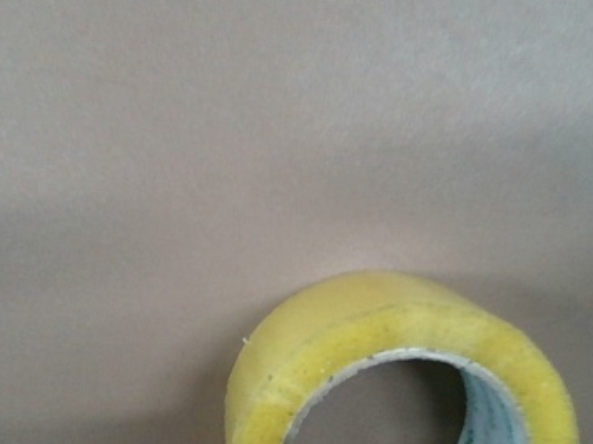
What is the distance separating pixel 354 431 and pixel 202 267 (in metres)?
0.082

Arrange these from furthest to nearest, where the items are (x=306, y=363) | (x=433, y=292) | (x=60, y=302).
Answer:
(x=60, y=302) > (x=433, y=292) > (x=306, y=363)

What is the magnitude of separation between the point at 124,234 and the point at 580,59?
16.9 centimetres

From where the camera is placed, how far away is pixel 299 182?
227 mm

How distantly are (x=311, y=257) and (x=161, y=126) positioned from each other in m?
0.069

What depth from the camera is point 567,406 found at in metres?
0.187

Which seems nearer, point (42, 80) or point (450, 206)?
point (42, 80)

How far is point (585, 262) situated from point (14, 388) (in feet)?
0.698

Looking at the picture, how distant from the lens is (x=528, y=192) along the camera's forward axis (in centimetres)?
23.8

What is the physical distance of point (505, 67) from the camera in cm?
23.2

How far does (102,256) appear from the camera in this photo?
0.726 ft

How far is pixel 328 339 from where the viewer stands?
0.178 meters

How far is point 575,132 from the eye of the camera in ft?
0.781

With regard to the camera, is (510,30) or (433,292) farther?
(510,30)

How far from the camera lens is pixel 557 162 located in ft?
0.782

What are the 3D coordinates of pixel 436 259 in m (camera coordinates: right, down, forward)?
(0.050, 0.014, 0.236)

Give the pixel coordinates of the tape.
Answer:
(306, 416)

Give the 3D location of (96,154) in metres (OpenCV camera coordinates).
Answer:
(-0.068, -0.023, 0.218)
